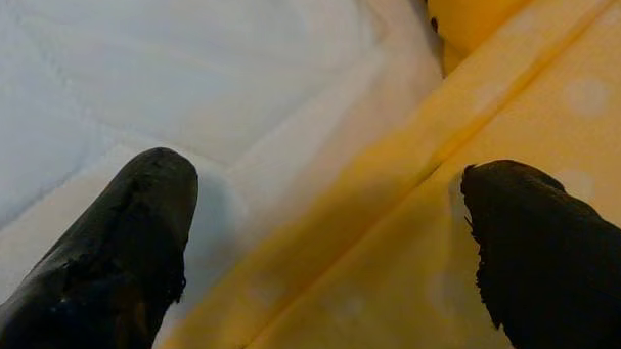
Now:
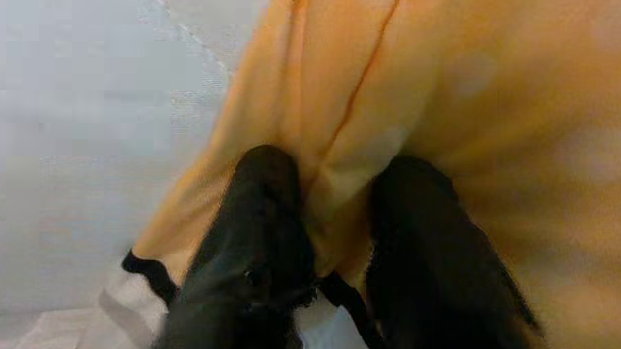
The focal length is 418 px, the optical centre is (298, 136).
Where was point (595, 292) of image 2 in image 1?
out of view
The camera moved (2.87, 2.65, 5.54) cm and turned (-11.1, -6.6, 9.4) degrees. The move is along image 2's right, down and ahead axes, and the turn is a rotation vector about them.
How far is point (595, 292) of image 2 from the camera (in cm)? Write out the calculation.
In image 1: out of view, so can't triangulate
Depth by eye ~ 7.7 cm
